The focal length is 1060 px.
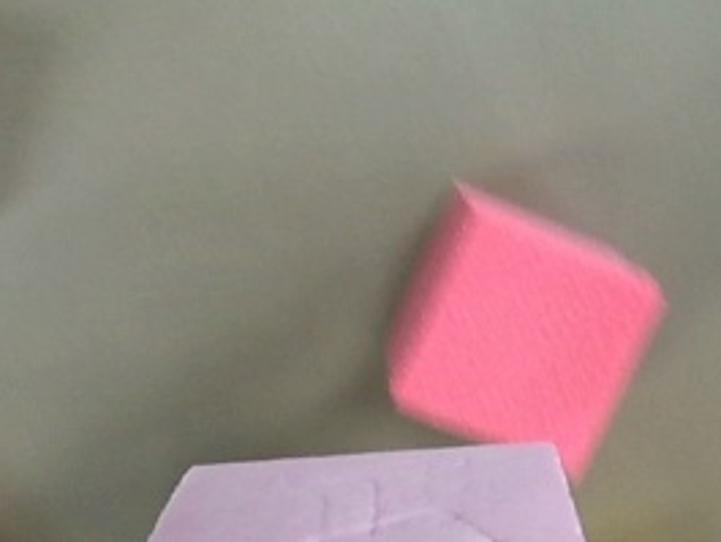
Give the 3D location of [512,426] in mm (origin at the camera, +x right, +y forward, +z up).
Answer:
(44, 303, -45)

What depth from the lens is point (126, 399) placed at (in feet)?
1.195

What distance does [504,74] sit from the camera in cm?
34.1

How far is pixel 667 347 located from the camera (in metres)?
0.360

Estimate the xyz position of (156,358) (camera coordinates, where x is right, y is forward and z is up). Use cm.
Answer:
(-6.8, 36.1, -2.9)

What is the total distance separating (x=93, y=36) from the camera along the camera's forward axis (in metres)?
0.340

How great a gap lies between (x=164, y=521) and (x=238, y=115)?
21.0 cm

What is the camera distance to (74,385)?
36.4 centimetres

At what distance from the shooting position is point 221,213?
35.1 centimetres

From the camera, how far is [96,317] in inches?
14.11

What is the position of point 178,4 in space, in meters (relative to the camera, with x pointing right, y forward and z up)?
(-0.057, 0.338, 0.084)

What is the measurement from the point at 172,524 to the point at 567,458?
0.179m

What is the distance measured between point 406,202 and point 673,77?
97 millimetres

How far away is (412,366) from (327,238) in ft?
0.229

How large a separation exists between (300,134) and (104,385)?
0.355 ft

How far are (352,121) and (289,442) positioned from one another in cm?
11.3

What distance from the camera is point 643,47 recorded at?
339 mm

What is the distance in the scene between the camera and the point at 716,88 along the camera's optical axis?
1.121 feet
